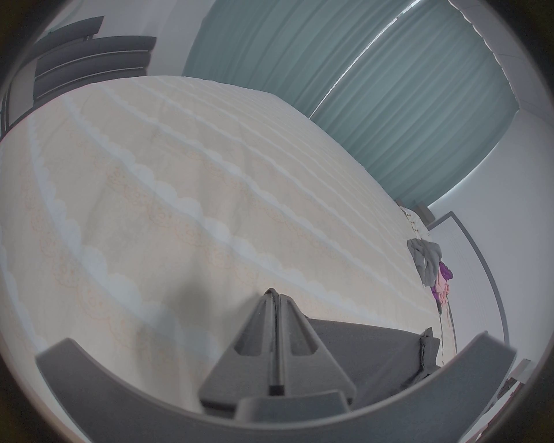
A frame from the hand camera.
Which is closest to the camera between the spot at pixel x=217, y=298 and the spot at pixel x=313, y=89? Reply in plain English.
It looks like the spot at pixel x=217, y=298 is nearer.

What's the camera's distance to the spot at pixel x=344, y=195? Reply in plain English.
Its depth is about 34.3cm.

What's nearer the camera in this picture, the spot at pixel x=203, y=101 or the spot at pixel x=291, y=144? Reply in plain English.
The spot at pixel x=203, y=101.

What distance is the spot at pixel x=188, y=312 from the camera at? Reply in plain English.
7.6cm.

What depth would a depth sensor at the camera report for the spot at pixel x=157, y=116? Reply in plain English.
The depth is 15.3cm.

